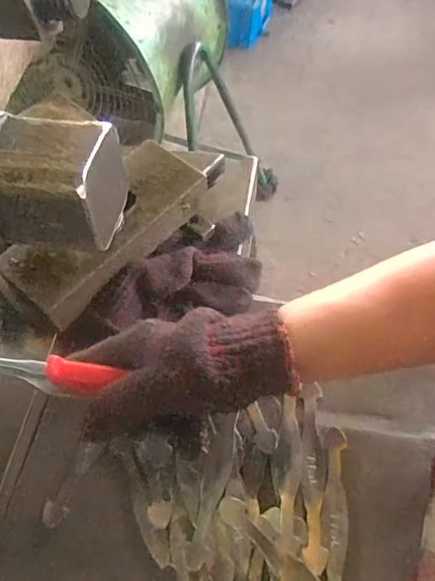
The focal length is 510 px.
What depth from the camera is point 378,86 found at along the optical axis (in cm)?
194.8

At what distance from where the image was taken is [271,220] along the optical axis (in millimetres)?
1585

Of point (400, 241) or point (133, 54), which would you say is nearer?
point (133, 54)

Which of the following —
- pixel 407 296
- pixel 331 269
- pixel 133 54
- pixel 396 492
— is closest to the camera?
pixel 407 296

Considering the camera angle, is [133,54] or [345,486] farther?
[133,54]

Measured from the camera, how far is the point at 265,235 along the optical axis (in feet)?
5.153

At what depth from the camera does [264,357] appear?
12.40 inches

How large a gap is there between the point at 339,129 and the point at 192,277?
1.473 meters

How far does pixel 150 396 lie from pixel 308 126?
5.328 feet

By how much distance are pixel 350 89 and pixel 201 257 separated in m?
1.680

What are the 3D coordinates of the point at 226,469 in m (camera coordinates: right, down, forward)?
(0.006, 0.142, 0.404)

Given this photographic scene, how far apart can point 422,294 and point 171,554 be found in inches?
10.18

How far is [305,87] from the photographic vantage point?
1922 millimetres

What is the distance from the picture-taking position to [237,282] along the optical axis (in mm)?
499

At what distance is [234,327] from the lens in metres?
0.327

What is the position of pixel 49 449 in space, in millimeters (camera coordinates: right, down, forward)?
(-141, 134, 420)

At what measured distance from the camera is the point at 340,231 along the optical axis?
160.2 centimetres

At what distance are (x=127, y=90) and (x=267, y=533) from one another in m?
0.898

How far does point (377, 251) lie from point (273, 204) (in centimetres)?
34.3

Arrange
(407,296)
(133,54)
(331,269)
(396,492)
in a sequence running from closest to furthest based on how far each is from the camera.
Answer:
(407,296)
(396,492)
(133,54)
(331,269)

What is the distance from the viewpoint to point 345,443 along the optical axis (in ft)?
1.358

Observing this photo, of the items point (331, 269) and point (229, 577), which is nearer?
point (229, 577)

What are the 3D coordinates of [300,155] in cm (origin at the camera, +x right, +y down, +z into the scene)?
(26.7, -44.0, 172.3)
